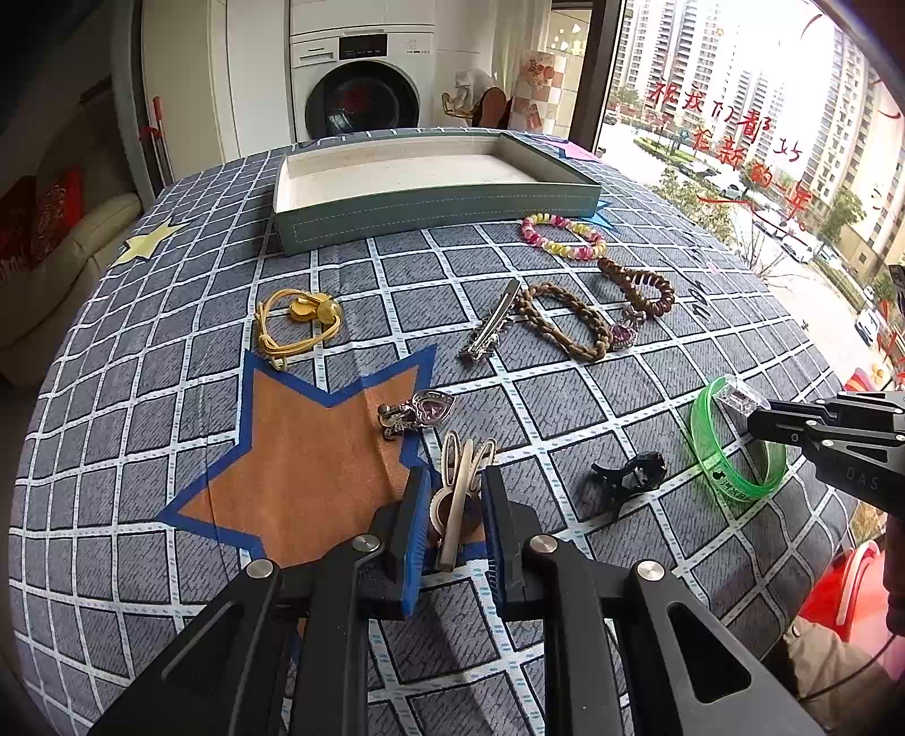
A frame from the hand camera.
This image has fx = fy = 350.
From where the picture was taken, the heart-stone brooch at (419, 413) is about 5.8 inches away.
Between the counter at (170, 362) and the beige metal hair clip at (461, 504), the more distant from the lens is the counter.
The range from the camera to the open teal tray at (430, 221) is 9.9 inches.
